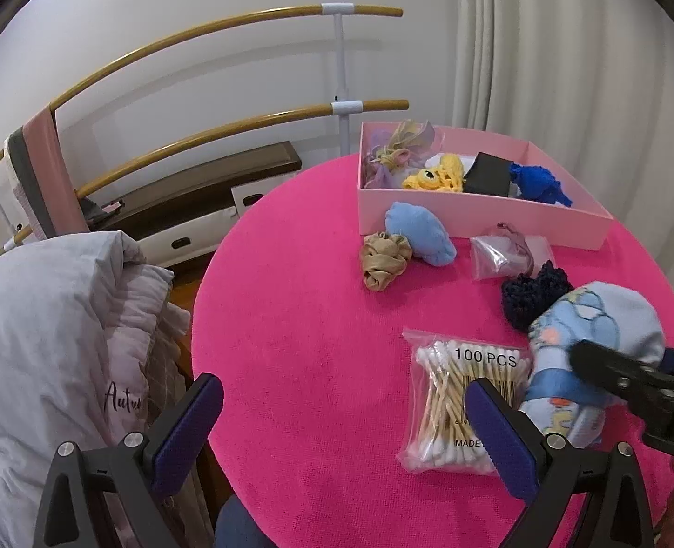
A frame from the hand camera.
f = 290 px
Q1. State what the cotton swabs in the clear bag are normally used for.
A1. cleaning or applying makeup

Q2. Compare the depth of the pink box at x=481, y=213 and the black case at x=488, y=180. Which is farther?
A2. The black case.

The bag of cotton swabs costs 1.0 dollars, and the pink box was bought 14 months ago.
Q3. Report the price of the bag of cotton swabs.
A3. 1.0 dollars

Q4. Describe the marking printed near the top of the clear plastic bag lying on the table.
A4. It reads "100 PCS" in dark capital letters.

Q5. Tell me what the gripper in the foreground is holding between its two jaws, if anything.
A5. nothing

